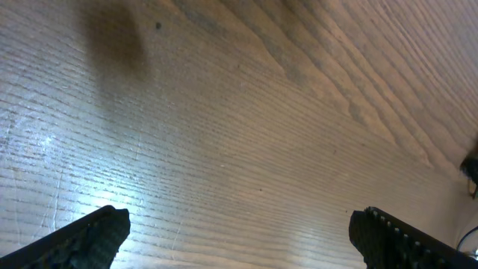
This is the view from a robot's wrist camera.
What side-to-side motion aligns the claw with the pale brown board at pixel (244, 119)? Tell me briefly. Roughly 0.4 cm to the right.
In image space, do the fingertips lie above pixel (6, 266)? Yes.
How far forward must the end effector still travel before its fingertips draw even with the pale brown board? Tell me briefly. 10.1 cm along the approach axis.
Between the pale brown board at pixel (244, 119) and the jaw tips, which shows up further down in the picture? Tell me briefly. In the picture, the jaw tips appear further down.
